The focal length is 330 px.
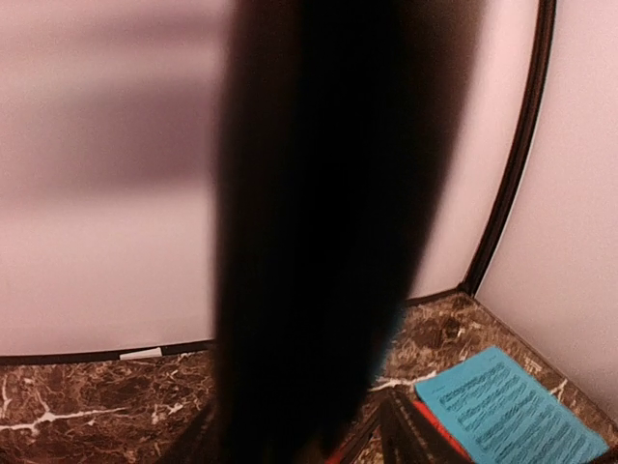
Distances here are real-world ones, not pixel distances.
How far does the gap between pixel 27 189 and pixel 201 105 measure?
21.1cm

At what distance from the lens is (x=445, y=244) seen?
1.952 ft

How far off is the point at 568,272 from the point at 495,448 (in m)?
0.375

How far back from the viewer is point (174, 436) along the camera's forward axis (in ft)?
0.973

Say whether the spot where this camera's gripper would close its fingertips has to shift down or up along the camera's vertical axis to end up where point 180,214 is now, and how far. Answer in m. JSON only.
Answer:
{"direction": "up", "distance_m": 0.076}

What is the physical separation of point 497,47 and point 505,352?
1.736 ft

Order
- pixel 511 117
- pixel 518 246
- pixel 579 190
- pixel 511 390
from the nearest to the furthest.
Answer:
pixel 511 390 → pixel 579 190 → pixel 511 117 → pixel 518 246

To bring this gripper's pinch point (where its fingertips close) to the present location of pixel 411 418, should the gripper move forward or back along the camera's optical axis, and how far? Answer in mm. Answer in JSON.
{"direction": "back", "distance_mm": 20}

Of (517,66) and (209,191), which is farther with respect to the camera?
(517,66)

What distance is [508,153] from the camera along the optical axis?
1.868ft

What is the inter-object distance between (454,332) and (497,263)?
0.764 ft

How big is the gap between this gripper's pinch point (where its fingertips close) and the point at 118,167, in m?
0.311

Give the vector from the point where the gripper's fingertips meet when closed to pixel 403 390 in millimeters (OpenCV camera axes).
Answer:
(137, 158, 309)

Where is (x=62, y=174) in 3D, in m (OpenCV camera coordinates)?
(-0.247, -0.061, 0.279)

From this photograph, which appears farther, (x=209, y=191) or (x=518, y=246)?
(x=518, y=246)

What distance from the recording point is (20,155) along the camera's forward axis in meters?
0.249

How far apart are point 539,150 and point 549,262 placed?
0.224m

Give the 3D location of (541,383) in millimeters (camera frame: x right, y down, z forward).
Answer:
(400, 249, 411)

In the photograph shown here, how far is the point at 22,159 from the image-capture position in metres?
0.251

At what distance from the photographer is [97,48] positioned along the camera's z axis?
0.794 feet

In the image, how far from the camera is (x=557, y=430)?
0.322m

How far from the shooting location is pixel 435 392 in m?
0.398

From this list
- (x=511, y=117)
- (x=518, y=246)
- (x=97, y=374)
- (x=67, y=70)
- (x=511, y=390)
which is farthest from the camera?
(x=518, y=246)

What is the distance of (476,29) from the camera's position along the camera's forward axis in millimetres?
405

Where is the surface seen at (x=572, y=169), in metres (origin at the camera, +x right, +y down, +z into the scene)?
(0.510, -0.119, 0.469)

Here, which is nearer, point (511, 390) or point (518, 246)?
point (511, 390)

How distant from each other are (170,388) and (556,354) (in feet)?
2.270
